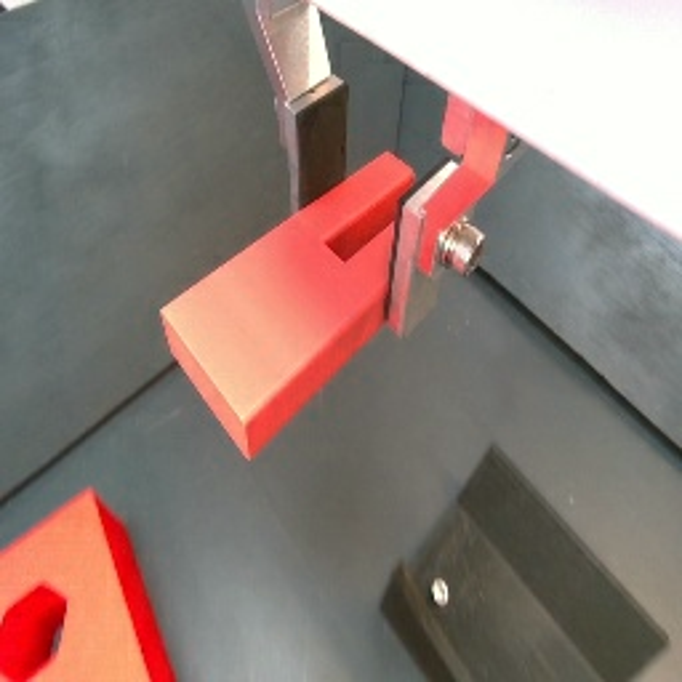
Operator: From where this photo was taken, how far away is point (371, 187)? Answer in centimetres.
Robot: 16.3
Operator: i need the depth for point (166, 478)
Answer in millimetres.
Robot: 305
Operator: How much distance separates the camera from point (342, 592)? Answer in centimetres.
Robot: 27.2
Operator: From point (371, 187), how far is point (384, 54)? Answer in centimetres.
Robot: 30.8
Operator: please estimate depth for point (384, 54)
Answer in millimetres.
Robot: 416
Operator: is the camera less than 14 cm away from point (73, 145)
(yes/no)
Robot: No
